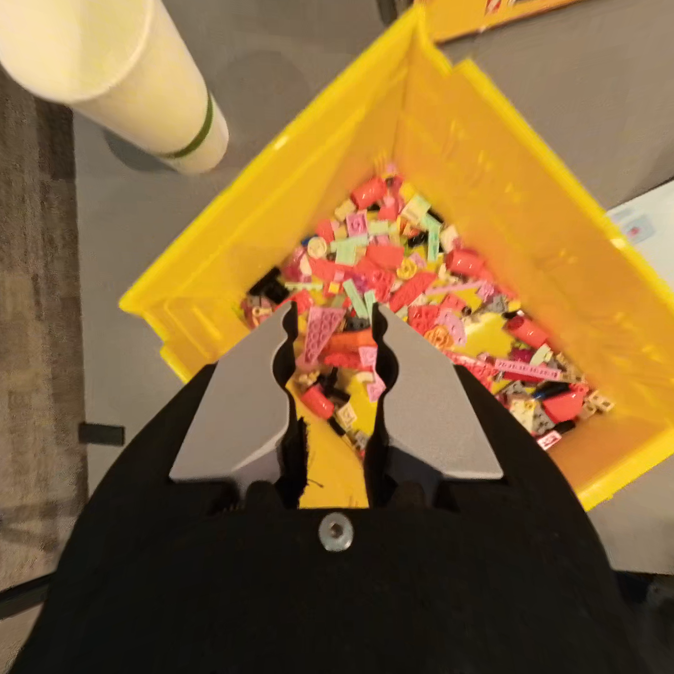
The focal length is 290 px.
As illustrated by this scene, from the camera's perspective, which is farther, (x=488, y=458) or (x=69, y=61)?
(x=69, y=61)

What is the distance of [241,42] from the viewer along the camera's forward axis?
240mm

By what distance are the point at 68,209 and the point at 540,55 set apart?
1405 mm

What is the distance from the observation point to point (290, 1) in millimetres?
234

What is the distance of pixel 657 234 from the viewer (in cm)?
21.6

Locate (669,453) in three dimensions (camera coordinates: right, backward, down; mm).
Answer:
(216, -184, 75)

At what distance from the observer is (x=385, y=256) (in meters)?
0.224

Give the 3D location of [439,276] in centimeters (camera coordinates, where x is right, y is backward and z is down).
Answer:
(8.4, -23.0, -4.9)

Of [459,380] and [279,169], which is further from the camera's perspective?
[279,169]

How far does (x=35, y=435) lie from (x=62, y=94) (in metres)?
1.477

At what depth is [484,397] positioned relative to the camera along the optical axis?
3.24 inches

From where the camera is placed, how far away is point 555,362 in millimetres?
226

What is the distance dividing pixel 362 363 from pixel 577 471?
0.557ft

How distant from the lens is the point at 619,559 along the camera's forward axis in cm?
24.1

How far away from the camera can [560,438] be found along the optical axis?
22.8 cm

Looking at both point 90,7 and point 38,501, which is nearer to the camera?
point 90,7

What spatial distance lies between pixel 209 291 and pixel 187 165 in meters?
0.117

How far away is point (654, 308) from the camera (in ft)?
0.454

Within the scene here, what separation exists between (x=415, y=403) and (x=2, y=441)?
1.717 m

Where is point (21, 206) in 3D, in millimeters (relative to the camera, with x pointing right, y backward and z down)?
(-1142, -1055, -475)

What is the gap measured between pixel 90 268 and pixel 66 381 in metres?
1.147

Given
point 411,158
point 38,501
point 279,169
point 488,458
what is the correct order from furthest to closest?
1. point 38,501
2. point 411,158
3. point 279,169
4. point 488,458

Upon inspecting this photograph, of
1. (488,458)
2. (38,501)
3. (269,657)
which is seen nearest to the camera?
(269,657)
